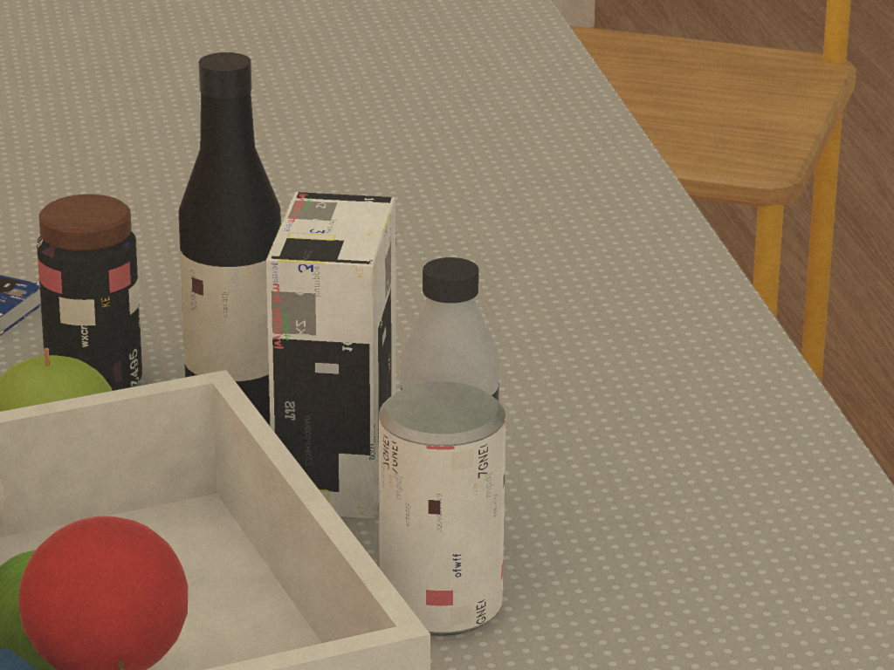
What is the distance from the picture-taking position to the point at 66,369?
1573mm

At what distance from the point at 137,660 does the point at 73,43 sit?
101.3 centimetres

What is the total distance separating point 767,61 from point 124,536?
2.094 meters

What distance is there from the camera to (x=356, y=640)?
1312mm

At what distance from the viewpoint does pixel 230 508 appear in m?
1.561

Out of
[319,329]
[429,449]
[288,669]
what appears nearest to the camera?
[288,669]

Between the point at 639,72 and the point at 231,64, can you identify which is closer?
the point at 231,64

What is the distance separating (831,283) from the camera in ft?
12.535

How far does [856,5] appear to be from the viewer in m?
4.844

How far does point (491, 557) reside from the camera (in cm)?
144.4

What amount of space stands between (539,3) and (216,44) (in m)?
0.287

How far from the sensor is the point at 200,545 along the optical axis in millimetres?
1530

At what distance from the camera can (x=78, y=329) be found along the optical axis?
1.661m

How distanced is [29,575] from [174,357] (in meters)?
0.427

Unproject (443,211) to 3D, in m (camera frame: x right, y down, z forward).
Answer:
(-0.003, -0.088, 1.950)

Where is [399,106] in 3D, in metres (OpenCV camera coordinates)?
(-0.037, -0.177, 2.128)

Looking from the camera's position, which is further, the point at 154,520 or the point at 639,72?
the point at 639,72
